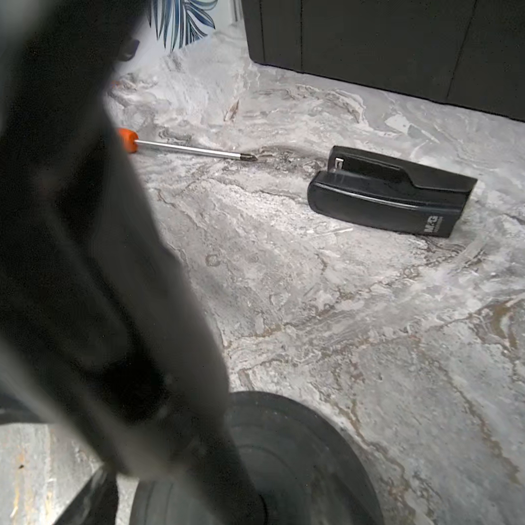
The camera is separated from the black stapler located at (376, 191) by 24cm.
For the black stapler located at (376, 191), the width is 5cm.
